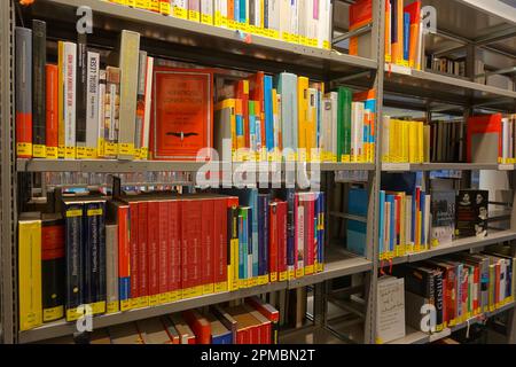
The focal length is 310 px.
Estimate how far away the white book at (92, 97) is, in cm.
89.1
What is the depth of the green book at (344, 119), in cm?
133.3
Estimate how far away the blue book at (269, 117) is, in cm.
114.9
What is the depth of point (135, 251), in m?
0.958
